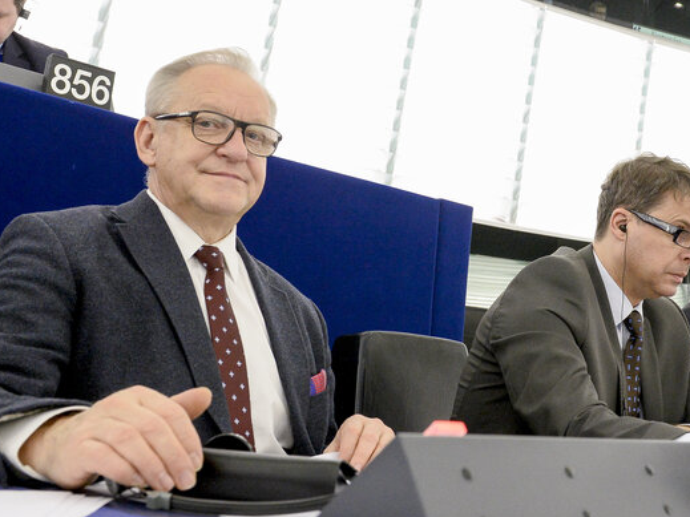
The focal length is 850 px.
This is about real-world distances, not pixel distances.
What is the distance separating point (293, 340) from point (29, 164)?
2.11ft

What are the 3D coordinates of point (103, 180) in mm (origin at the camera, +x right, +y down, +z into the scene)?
(-499, -162, 1768)

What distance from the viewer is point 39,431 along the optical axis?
0.78 m

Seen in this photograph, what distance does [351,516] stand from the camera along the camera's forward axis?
509 mm

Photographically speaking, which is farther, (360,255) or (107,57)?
(107,57)

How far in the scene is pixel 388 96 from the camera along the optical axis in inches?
272

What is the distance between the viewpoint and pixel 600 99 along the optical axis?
8039 millimetres

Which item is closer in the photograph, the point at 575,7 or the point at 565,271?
the point at 565,271

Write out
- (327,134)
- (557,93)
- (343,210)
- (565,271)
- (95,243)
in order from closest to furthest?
(95,243) → (565,271) → (343,210) → (327,134) → (557,93)

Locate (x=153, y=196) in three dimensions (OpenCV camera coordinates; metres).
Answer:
(-0.34, -0.11, 1.51)

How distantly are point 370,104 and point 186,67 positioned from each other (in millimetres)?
5368

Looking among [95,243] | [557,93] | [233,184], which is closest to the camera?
[95,243]

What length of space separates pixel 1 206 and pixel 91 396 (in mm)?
676

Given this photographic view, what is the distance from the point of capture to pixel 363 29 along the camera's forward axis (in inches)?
269

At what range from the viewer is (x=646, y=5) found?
334 inches

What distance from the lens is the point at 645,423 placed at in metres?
1.55

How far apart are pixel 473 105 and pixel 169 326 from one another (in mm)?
6498

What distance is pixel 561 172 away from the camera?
7791mm

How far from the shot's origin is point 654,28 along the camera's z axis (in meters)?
8.36

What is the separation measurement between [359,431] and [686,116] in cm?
816

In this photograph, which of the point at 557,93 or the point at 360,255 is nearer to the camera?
the point at 360,255

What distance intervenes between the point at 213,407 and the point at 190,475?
48cm

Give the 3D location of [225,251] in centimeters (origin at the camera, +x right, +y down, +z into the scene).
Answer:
(-21, -1, 152)
